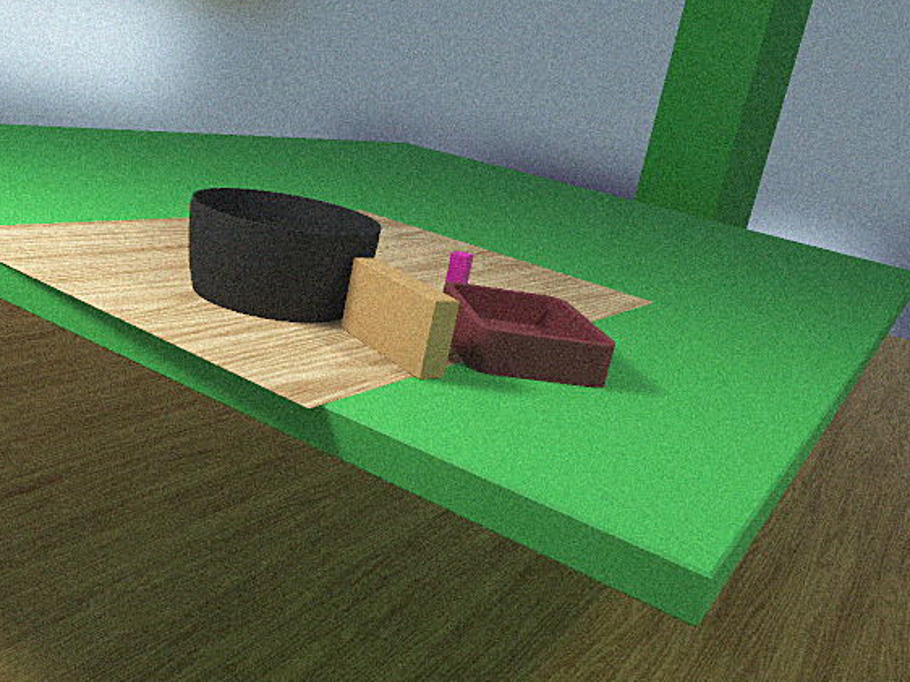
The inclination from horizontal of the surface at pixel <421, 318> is 90 degrees.
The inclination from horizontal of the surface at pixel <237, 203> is 88 degrees.
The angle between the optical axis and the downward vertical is 74 degrees.
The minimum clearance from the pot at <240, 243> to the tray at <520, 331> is 62 millimetres.
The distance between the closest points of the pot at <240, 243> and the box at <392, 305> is 5 millimetres.
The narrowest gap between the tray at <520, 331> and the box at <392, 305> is 37 millimetres.
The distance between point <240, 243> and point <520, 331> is 244 millimetres.
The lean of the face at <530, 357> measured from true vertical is 0 degrees.
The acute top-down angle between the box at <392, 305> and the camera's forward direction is 42 degrees.
